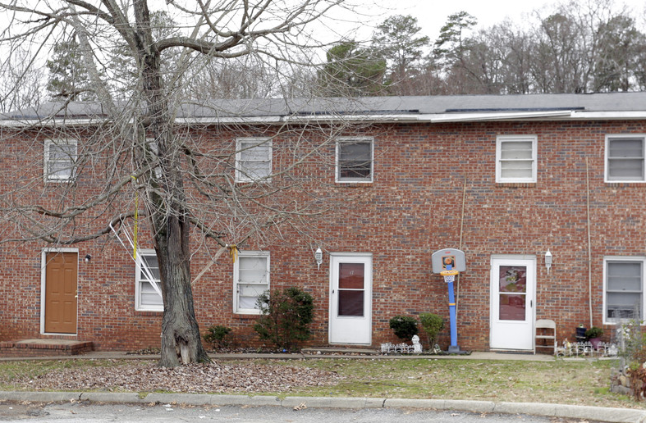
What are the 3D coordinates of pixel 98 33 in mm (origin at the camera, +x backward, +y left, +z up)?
(-11683, 3315, 2632)

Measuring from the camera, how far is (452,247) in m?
17.3

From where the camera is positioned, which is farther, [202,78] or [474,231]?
[474,231]

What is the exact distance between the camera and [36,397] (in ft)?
38.4

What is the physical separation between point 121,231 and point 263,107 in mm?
4427

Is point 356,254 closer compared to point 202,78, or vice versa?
point 202,78

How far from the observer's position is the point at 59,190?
49.5ft

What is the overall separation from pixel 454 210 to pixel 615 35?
984 inches

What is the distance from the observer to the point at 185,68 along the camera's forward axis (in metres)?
11.6

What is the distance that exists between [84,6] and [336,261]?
8315 mm

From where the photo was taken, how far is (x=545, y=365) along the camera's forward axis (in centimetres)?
1476

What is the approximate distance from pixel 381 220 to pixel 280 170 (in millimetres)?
4969

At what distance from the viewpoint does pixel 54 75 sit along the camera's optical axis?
13240 mm

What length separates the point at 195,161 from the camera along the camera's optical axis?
12.7 m

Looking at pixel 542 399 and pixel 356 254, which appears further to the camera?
pixel 356 254

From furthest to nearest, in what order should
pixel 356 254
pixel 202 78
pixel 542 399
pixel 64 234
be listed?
1. pixel 356 254
2. pixel 64 234
3. pixel 202 78
4. pixel 542 399

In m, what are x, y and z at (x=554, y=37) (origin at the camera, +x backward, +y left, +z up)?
(-38.34, -11.25, 8.47)

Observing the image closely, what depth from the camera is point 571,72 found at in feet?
123

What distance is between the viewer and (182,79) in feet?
38.7

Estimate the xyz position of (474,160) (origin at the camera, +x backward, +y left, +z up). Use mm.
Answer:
(-17404, -3356, 1133)

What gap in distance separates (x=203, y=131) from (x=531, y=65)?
2476 cm

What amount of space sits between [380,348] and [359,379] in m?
4.53

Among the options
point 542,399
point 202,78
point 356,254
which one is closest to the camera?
point 542,399
